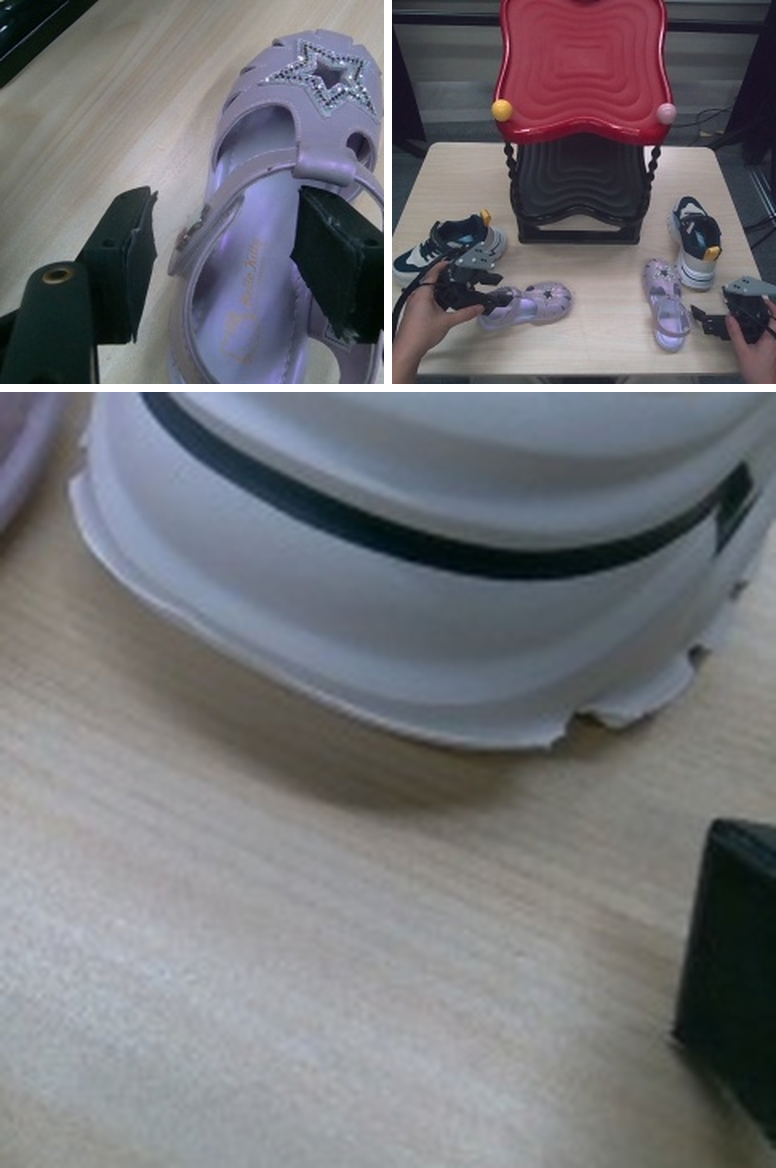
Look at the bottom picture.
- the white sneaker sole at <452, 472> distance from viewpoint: 9 cm.
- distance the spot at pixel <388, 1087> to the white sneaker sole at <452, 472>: 6 cm.
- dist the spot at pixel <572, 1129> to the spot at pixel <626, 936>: 2 cm.
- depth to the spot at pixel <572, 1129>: 10 cm.
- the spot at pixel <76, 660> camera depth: 12 cm.
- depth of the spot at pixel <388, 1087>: 10 cm.
